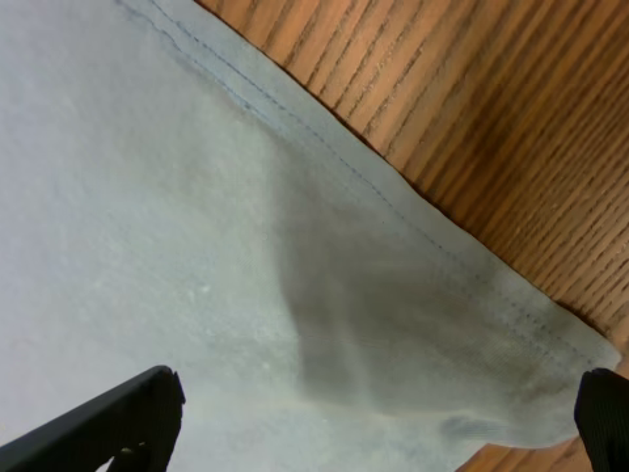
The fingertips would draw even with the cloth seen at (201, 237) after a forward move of 7 centimeters.
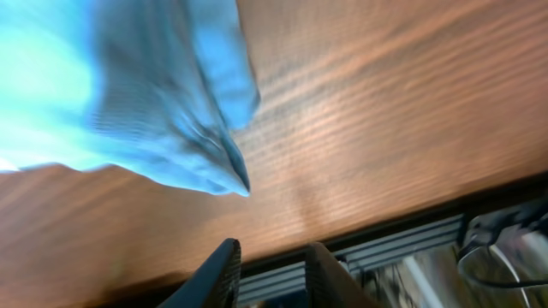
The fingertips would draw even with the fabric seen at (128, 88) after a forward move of 4 centimeters.
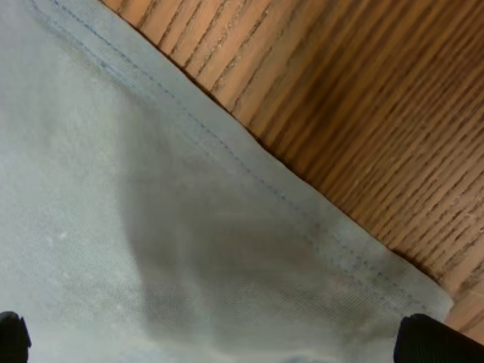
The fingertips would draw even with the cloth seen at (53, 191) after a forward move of 7 centimeters.
